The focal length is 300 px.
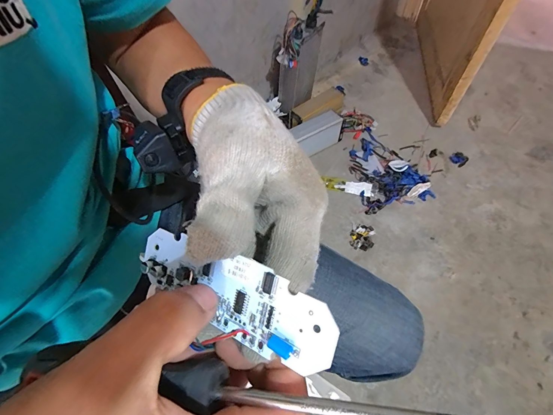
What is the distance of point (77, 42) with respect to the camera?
21.6 centimetres

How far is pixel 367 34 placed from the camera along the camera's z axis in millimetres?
1497

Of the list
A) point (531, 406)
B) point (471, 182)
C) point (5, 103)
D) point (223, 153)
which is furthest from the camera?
point (471, 182)

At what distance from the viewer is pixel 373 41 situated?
4.862 feet

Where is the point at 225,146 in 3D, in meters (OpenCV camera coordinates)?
(-0.026, -0.032, 0.155)

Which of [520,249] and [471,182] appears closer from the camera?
[520,249]

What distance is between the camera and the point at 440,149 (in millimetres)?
1098

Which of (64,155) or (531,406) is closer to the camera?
(64,155)

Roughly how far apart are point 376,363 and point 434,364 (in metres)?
0.488

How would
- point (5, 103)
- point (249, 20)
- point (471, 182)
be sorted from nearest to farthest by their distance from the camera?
point (5, 103)
point (249, 20)
point (471, 182)

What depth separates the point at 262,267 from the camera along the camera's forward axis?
128 mm

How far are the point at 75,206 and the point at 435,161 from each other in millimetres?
1110

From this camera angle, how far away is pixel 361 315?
346mm

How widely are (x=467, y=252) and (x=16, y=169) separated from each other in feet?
3.343

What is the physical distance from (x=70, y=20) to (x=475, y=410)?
3.170ft

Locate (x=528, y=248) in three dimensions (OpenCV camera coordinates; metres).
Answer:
(0.764, 0.125, 0.910)

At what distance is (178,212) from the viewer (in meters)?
0.367

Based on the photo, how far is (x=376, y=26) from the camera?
60.19 inches

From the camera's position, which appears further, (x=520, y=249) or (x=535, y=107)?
(x=535, y=107)

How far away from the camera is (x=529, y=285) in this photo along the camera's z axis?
0.814 metres

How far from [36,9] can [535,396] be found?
1055mm

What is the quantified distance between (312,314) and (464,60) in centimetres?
120.4

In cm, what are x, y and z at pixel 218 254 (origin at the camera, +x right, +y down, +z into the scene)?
(-2.5, 2.0, 12.7)
